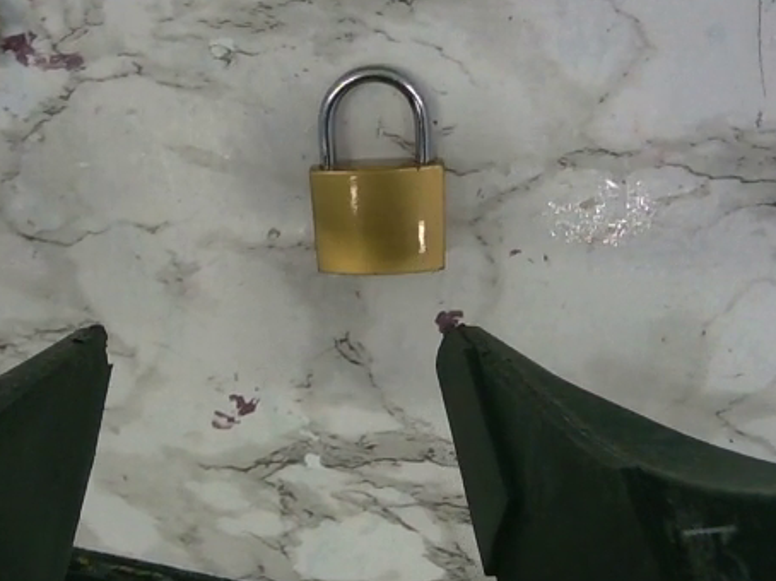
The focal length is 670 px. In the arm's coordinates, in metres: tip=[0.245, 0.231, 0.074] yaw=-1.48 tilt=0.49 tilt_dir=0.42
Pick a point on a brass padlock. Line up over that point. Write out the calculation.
Brass padlock: at (376, 207)
Spot straight below the gripper: (313, 257)
Gap right in the image ≈ 0.018 m
Gap up in the image ≈ 0.016 m
Image right, in the arm's axes = (cos(yaw), sin(yaw)) = (cos(-1.48), sin(-1.48)) = (0.091, -0.996)
Image up, in the arm's axes = (-sin(yaw), cos(yaw)) = (0.996, 0.091)
Move = gap right * image right + gap up * image up = 0.018 * (0.091, -0.996) + 0.016 * (0.996, 0.091) = (0.018, -0.016) m
New position = tip + move = (0.245, 0.231) + (0.018, -0.016) = (0.263, 0.215) m
Length of the move = sqrt(0.018^2 + (-0.016)^2) = 0.024 m
Lined up already (within 0.02 m)? 0.024 >= 0.02, so no
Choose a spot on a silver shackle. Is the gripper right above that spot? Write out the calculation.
Silver shackle: at (361, 76)
Spot straight below the gripper: (313, 257)
Gap right in the image ≈ 0.013 m
Gap up in the image ≈ 0.050 m
Image right, in the arm's axes = (cos(yaw), sin(yaw)) = (cos(-1.48), sin(-1.48)) = (0.091, -0.996)
Image up, in the arm's axes = (-sin(yaw), cos(yaw)) = (0.996, 0.091)
Move = gap right * image right + gap up * image up = 0.013 * (0.091, -0.996) + 0.050 * (0.996, 0.091) = (0.051, -0.008) m
New position = tip + move = (0.245, 0.231) + (0.051, -0.008) = (0.296, 0.223) m
Length of the move = sqrt(0.051^2 + (-0.008)^2) = 0.052 m
Lined up (within 0.02 m)? 0.052 >= 0.02, so no
